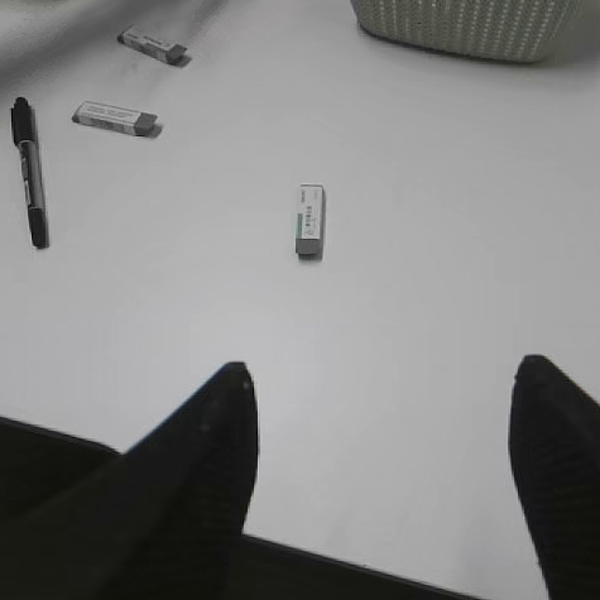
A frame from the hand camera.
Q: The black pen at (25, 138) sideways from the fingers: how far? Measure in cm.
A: left 24.4
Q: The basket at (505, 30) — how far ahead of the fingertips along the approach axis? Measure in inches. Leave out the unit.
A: 16.3
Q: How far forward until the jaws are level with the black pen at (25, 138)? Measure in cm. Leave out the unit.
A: 34.1
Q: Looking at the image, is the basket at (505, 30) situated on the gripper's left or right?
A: right
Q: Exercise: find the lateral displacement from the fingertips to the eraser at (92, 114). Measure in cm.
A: left 20.4
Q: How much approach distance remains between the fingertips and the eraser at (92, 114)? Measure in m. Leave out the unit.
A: 0.361
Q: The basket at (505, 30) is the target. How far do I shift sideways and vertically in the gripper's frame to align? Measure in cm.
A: right 9.9, up 4.9
